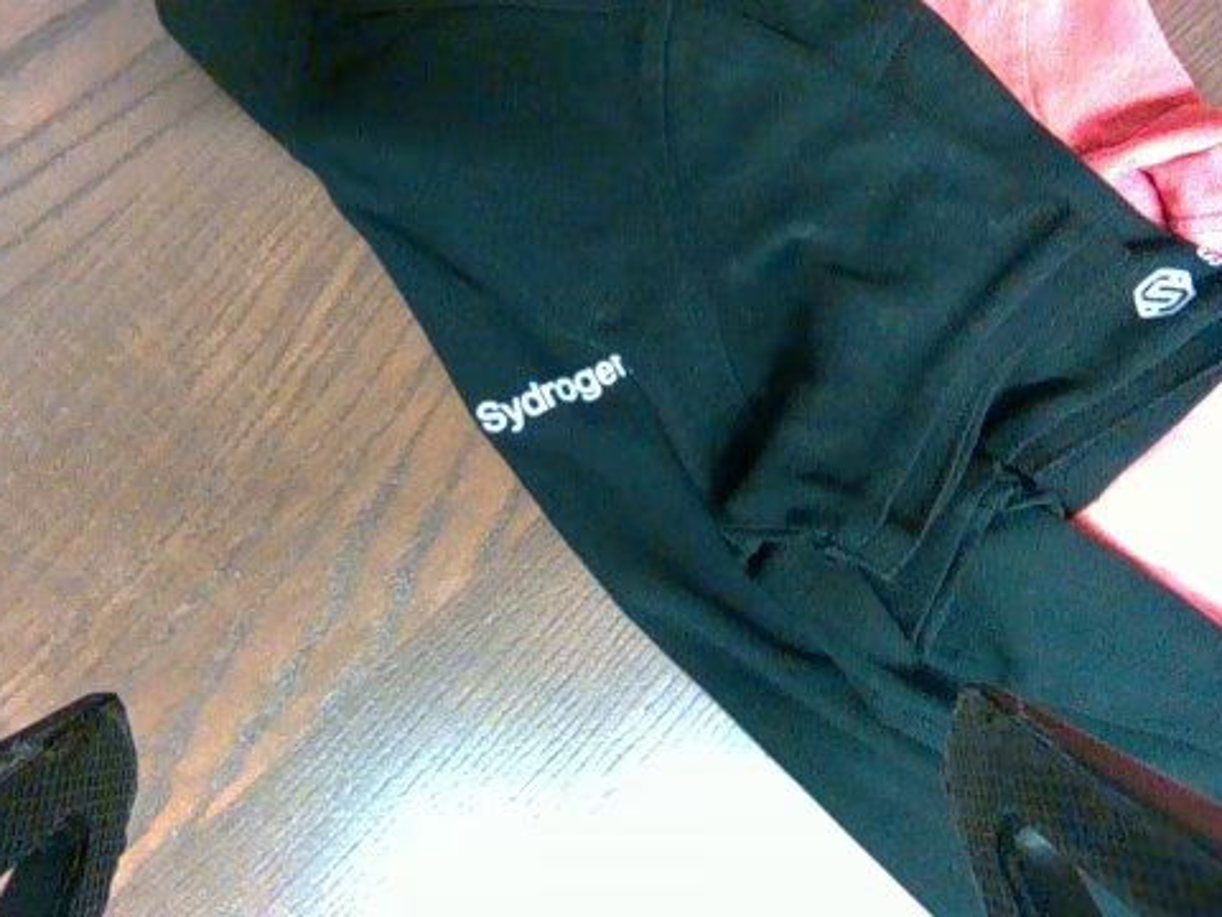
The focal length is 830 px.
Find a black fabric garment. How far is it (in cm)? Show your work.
Position in the image: (780, 284)
Opposite edges: (606, 585), (1047, 137)
Size in pixels = sqrt((1047 - 606)^2 + (585 - 137)^2) = 629 px
Physical size: about 22.2 cm
Distance from the camera = focal length * physical size / size in pixels = 830 * 22.2 / 629 = 29.3 cm
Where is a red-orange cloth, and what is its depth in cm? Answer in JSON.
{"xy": [1205, 164], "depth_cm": 28.8}
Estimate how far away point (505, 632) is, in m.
0.31
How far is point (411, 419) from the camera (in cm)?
31.0
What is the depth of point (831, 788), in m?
0.31
